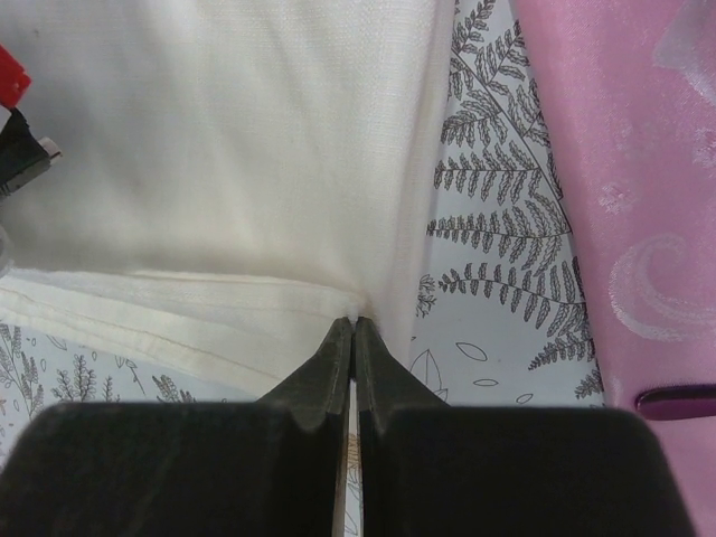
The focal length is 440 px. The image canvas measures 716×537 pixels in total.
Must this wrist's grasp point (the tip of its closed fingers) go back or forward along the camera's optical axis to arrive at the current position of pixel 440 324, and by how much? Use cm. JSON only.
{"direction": "forward", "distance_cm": 1.9}

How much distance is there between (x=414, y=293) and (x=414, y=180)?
0.139ft

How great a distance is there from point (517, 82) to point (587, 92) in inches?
0.93

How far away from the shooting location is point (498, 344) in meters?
0.164

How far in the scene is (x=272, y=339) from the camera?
188mm

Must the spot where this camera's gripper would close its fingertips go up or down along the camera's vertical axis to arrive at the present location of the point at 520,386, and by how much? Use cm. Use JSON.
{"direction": "down", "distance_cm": 2.3}

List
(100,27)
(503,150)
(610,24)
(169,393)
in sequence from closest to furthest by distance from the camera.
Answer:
(610,24), (503,150), (100,27), (169,393)

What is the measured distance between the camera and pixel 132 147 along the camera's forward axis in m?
0.187

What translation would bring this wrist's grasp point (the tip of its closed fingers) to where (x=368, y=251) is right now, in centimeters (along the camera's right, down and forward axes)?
(0.5, -2.8, 1.7)

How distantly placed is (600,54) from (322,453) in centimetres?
14.0

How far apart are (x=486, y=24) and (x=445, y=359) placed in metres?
0.120

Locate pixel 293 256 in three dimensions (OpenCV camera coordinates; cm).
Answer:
(-2.6, -0.7, 17.9)

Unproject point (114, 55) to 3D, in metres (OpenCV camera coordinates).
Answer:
(-0.102, -0.091, 0.181)

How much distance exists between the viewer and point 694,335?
0.461ft

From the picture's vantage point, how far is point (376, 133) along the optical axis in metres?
0.157

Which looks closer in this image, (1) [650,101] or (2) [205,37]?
(1) [650,101]

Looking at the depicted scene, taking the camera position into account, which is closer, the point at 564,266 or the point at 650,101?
the point at 650,101

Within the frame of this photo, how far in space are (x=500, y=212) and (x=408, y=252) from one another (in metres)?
0.036

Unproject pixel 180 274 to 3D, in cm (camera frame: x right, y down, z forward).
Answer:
(-7.9, 0.1, 19.5)

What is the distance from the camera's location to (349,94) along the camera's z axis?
0.523 ft

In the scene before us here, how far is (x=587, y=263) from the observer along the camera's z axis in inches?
5.59

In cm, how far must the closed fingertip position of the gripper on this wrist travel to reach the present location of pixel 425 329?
3.5

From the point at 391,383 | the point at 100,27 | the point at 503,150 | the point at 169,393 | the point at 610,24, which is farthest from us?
the point at 169,393

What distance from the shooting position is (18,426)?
24.7 cm

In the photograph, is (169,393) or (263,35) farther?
(169,393)

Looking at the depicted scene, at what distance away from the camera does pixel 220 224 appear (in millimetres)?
185

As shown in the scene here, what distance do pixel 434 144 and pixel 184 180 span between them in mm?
104
